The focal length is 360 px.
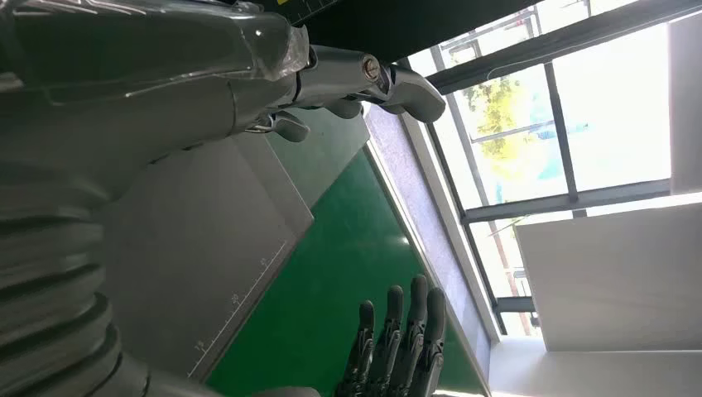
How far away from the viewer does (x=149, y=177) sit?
25.2cm
